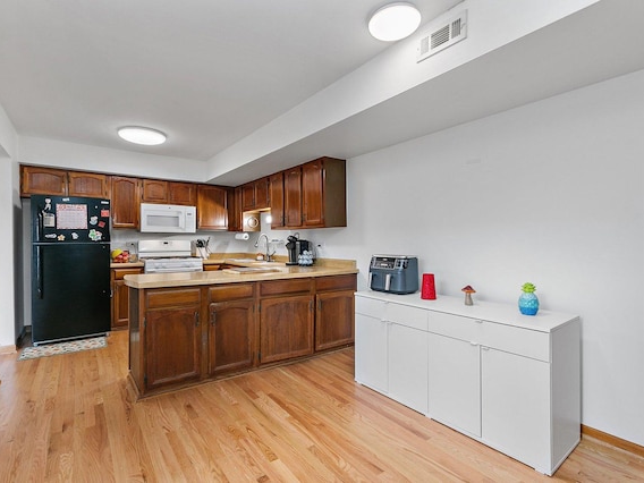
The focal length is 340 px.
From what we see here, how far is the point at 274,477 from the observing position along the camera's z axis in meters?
1.67

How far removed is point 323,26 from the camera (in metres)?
1.96

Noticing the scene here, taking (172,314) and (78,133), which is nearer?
(172,314)

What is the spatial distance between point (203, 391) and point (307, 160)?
101 inches

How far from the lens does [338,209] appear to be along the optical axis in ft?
12.5

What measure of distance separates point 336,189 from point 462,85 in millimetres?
1915

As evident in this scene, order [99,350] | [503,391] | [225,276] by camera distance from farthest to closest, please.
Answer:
[99,350]
[225,276]
[503,391]

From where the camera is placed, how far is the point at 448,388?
220 cm

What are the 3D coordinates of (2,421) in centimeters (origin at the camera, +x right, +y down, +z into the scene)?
(-210, 118, 212)

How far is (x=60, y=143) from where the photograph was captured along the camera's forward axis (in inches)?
158

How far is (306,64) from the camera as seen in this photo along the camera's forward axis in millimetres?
2364

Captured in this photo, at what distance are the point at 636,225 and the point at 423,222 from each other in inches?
55.6

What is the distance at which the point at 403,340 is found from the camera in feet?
8.20

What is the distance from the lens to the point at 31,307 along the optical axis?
392cm

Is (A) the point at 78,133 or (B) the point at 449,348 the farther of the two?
(A) the point at 78,133

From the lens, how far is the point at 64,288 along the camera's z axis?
3795 millimetres

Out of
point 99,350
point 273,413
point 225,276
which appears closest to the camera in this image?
point 273,413

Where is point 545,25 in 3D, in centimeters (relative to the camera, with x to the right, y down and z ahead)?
(97, -94, 150)

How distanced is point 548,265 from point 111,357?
12.8 feet

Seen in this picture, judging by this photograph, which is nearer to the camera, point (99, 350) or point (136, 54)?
point (136, 54)

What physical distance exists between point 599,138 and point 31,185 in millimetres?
5576

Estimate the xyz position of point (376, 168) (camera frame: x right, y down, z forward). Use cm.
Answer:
(57, -76, 353)

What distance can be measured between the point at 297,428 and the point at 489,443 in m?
1.13
